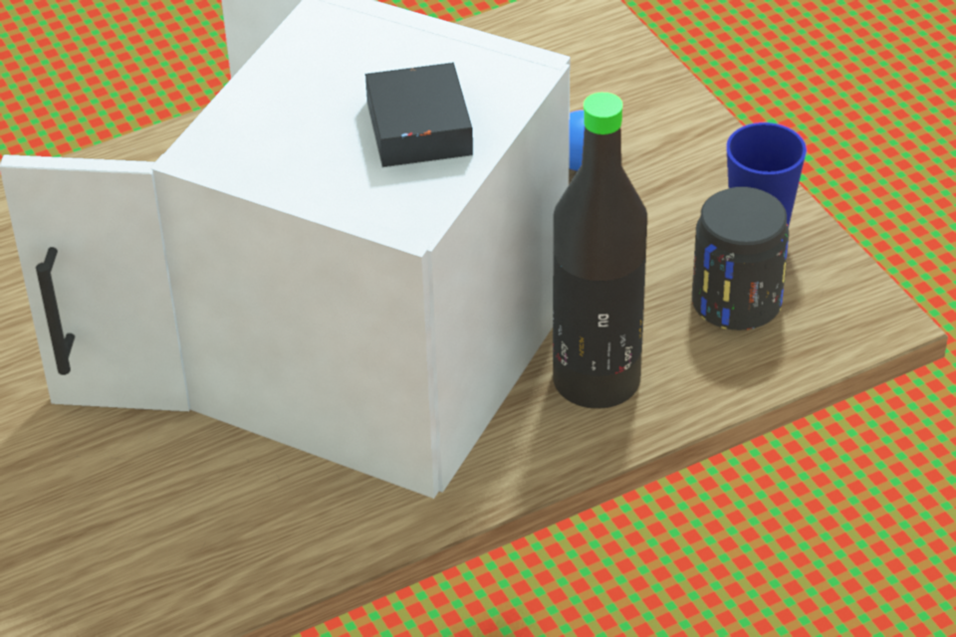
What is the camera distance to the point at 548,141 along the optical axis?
6.089ft

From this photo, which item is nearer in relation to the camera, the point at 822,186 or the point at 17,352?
the point at 17,352

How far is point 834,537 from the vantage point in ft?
9.529

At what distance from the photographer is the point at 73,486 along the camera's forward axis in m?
1.895

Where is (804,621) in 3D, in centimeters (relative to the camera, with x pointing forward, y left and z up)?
(281.1, -40.0, -37.2)

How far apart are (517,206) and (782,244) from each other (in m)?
0.260

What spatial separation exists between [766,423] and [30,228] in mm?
635

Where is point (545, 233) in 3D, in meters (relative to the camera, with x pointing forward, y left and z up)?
(1.920, -0.056, 0.071)

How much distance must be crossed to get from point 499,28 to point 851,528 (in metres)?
0.933

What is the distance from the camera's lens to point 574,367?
6.297 feet

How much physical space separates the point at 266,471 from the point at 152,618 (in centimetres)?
17.2

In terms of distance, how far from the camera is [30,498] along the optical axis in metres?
1.887

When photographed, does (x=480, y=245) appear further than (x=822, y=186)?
No

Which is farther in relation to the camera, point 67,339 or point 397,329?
point 67,339

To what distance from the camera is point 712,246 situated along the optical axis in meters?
1.954

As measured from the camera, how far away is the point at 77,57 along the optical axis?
3.638 metres

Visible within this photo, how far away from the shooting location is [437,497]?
73.96 inches
